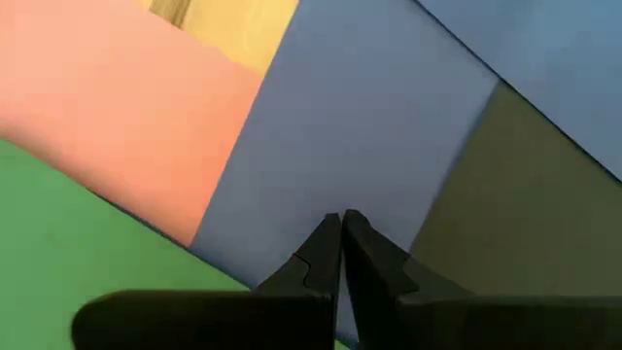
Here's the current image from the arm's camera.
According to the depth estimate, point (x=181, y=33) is 9.9 centimeters from the camera.
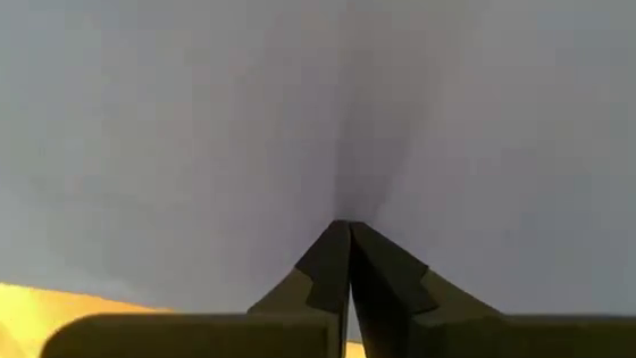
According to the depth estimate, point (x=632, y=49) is 10.2 centimeters from the camera.
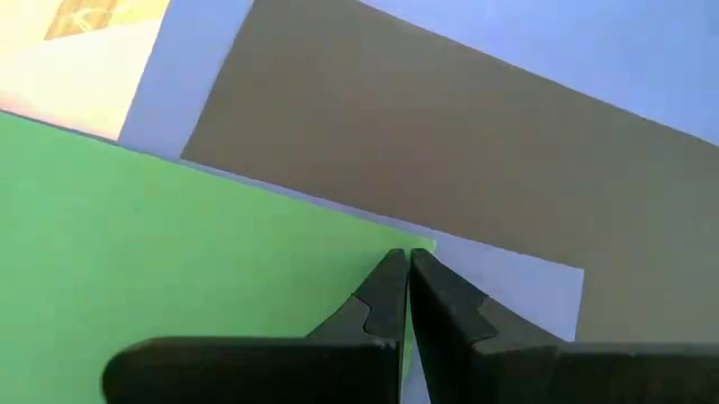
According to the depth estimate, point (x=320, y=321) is 10.6 centimeters from the camera.
